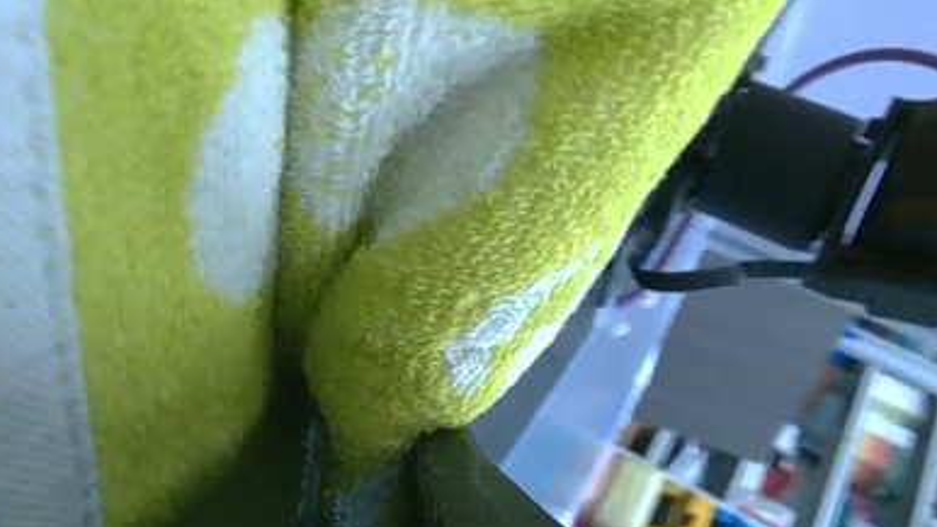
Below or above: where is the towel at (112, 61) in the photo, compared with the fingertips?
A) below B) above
B) above

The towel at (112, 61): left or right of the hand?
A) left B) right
A) left

